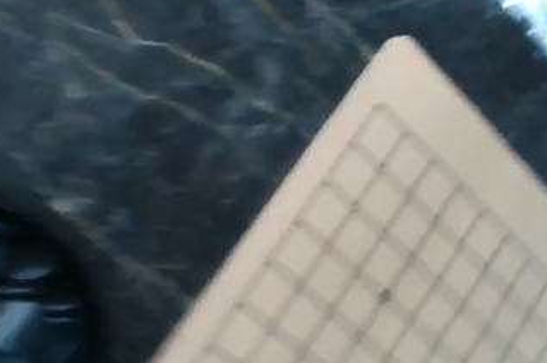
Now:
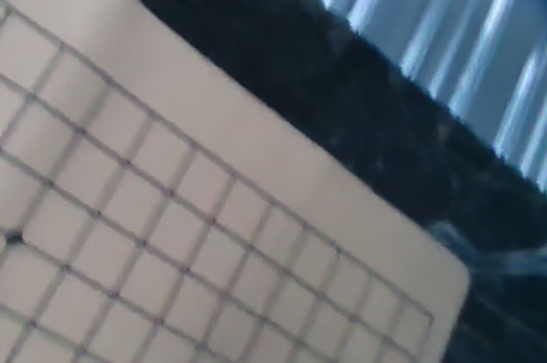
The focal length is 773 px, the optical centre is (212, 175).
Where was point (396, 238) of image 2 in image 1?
out of view
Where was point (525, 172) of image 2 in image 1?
out of view
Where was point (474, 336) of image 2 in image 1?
out of view
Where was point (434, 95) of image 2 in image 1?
out of view
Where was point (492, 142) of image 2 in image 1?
out of view
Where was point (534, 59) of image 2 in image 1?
out of view
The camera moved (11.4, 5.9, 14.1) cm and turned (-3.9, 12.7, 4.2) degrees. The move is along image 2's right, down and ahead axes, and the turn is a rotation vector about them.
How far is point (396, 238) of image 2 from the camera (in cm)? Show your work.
Same point in image 1: out of view, so can't triangulate
Estimated depth ≈ 37.2 cm
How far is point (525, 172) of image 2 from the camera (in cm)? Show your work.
Same point in image 1: out of view, so can't triangulate
Estimated depth ≈ 42.4 cm
